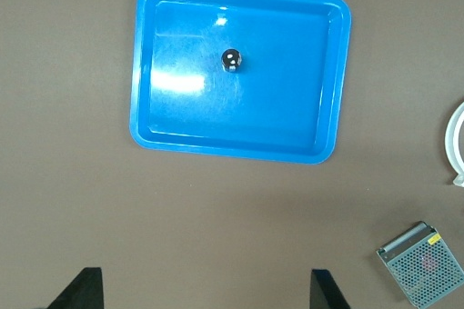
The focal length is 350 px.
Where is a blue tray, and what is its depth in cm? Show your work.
Location: (271, 109)
Opposite edges: (133, 61), (342, 81)
Apparent size = sqrt((342 - 133)**2 + (81 - 61)**2) = 210 px
Actual size ~ 33.1 cm
Depth = focal length * actual size / apparent size = 350 * 33.1 / 210 = 55.2 cm
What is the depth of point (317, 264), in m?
0.630
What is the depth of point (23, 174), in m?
0.605
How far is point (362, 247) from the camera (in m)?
0.626
